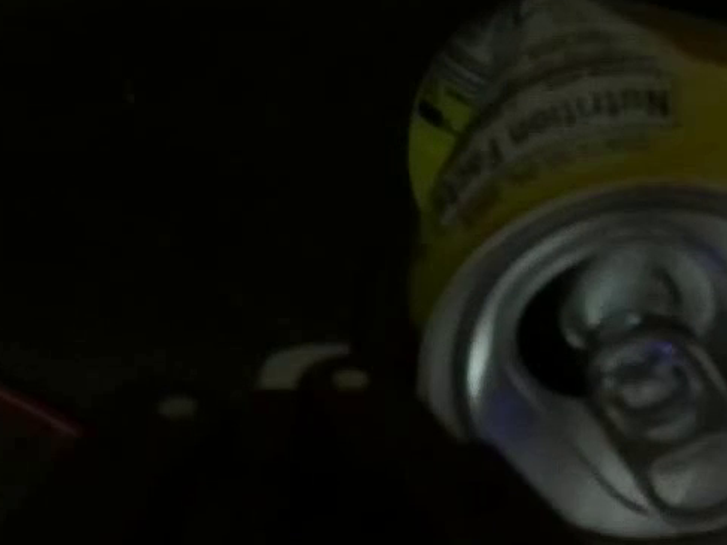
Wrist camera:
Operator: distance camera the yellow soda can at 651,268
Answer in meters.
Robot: 0.137 meters
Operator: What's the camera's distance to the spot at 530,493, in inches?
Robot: 3.8 inches
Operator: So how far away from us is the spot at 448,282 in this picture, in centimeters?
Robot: 13.9 centimeters
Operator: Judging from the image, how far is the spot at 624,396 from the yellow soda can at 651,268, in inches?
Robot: 0.6 inches
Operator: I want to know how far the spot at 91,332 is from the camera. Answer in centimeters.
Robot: 29.6 centimeters
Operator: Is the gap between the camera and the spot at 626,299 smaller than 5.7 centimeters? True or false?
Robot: false
